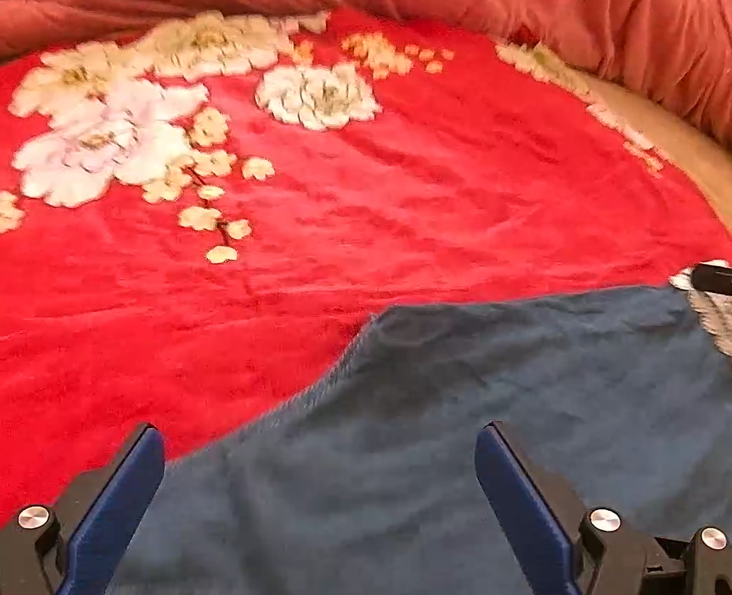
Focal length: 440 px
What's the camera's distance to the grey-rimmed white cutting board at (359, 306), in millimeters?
not in the image
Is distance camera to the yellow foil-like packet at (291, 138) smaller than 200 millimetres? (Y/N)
can't see any yellow foil-like packet
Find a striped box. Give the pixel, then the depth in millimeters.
no striped box in view
